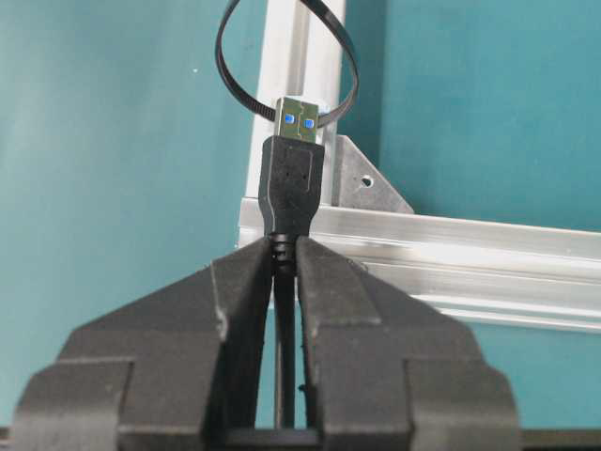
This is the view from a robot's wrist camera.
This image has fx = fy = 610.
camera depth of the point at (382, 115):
26.2 centimeters
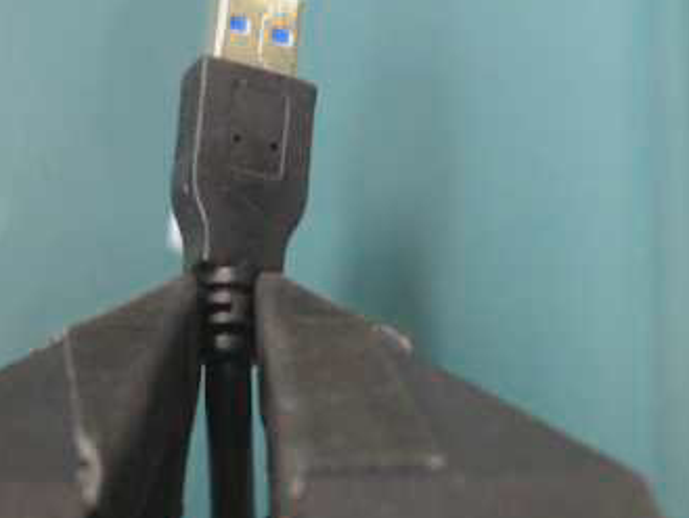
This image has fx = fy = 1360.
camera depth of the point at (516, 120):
21.8 centimeters
